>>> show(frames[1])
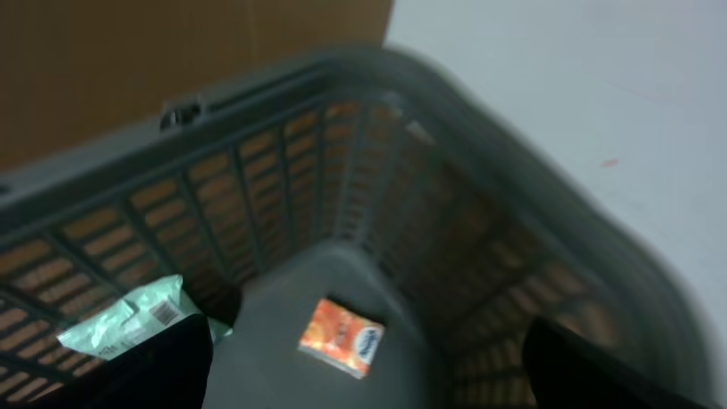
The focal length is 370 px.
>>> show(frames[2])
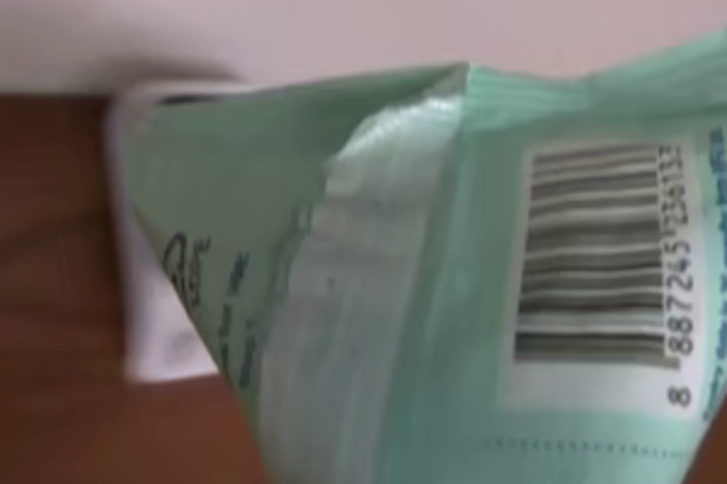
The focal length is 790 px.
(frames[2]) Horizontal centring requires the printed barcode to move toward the left.
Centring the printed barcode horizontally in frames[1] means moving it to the right.
